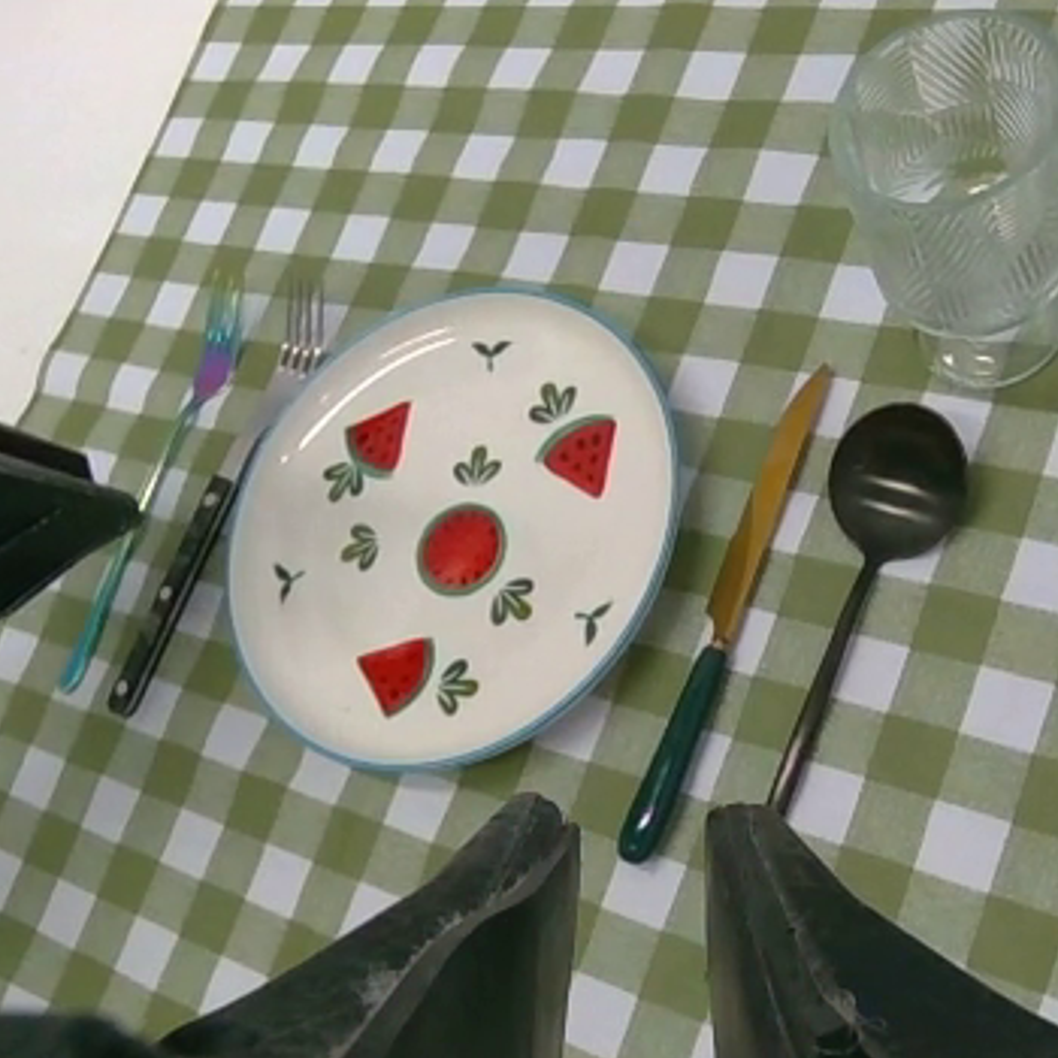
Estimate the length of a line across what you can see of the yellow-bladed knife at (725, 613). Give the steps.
Real span ≈ 19.5 cm
Edges: (633, 859), (817, 369)
Span in the image = √((817 − 633)² + (859 − 369)²) = 523 px
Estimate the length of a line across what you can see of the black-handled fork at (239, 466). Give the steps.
Real span ≈ 21.6 cm
Edges: (131, 713), (319, 287)
Span in the image = √((319 − 131)² + (713 − 287)²) = 466 px
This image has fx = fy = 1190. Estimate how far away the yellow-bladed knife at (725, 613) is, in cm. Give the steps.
Depth = focal length × real span / span in the image = 1190 × 19.5 / 523 = 44.4 cm
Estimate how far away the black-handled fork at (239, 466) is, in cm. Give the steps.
Depth = focal length × real span / span in the image = 1190 × 21.6 / 466 = 55.2 cm
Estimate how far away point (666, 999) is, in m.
0.41
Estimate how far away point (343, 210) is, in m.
0.57
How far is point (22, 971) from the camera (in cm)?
51.0
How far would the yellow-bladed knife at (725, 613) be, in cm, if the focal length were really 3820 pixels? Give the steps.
Depth = focal length × real span / span in the image = 3820 × 19.5 / 523 = 142.4 cm
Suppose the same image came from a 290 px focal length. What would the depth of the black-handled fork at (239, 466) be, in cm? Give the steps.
Depth = focal length × real span / span in the image = 290 × 21.6 / 466 = 13.4 cm
